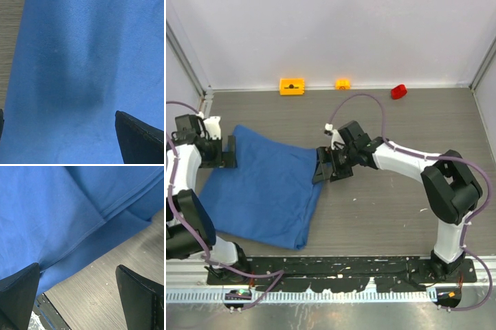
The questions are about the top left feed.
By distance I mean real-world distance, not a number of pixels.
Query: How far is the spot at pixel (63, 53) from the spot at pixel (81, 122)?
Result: 66 mm
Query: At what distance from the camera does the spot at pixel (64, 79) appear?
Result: 151 mm
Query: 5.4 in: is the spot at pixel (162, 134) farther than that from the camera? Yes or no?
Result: no
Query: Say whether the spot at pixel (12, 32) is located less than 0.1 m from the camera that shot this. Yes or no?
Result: no
